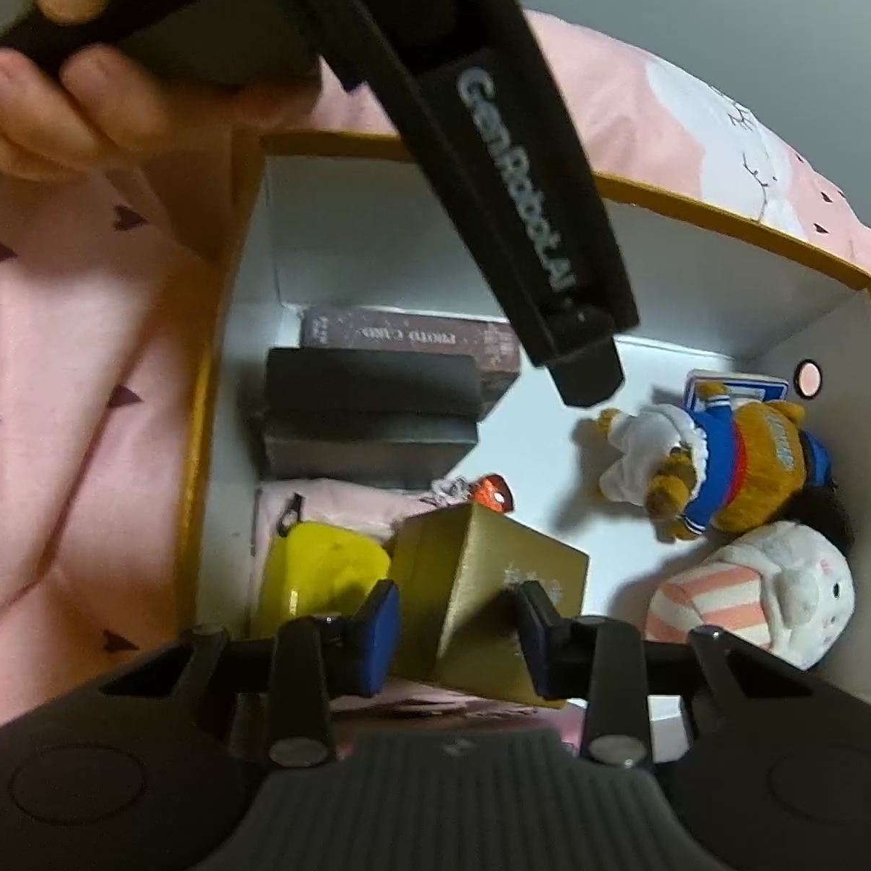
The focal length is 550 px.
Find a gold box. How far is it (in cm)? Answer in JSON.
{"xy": [454, 558], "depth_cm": 15.9}
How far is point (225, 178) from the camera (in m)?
0.176
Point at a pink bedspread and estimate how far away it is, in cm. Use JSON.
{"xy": [47, 325], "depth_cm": 13.1}
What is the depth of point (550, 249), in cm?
7.1
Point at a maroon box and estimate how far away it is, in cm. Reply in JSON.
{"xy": [345, 329], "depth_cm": 19.6}
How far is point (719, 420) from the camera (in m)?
0.238
